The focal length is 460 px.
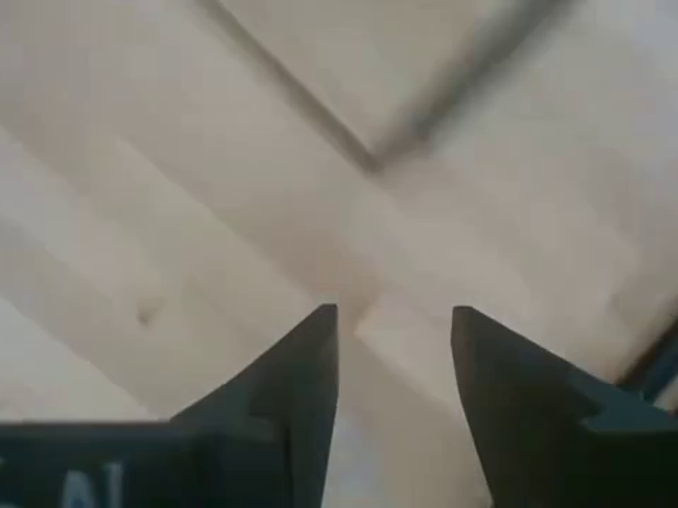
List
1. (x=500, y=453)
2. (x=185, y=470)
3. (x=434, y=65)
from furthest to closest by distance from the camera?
1. (x=434, y=65)
2. (x=500, y=453)
3. (x=185, y=470)

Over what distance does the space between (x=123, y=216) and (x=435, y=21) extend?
252mm

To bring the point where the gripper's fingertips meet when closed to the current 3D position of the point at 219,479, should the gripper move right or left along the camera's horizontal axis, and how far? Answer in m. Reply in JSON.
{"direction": "left", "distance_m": 0.025}

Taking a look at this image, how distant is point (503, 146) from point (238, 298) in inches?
8.96

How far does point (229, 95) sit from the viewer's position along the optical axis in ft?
1.085

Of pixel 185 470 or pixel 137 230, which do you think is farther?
pixel 137 230

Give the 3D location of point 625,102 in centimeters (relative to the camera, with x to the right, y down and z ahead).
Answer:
(21.7, -11.5, 33.6)

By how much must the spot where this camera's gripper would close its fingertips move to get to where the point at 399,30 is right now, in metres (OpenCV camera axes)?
(0.023, -0.159, 0.176)

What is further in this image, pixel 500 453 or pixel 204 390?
pixel 204 390

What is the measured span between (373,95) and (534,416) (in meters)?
0.254

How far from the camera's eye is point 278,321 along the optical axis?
13.64 inches

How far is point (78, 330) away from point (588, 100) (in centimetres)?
41.5

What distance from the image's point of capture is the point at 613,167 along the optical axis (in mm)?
341

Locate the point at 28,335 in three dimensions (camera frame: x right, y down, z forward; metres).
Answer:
(-0.225, 0.059, 0.342)

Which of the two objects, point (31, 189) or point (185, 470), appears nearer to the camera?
point (185, 470)

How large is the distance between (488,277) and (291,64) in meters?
0.207

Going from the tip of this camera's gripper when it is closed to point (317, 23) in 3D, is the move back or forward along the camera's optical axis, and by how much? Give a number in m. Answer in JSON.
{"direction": "forward", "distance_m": 0.174}

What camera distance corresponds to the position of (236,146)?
334mm

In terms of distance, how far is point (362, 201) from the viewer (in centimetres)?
34.0

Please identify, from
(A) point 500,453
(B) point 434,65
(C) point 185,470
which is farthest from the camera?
(B) point 434,65

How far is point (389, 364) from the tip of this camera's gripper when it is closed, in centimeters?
25.3

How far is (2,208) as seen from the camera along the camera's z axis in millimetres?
333

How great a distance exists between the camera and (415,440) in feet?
1.175

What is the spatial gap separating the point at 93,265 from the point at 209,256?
8.3 cm

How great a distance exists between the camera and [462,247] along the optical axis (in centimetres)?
34.5

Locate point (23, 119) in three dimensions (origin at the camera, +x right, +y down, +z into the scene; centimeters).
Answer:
(-22.1, -9.5, 32.9)

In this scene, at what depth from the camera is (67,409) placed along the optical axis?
348 mm
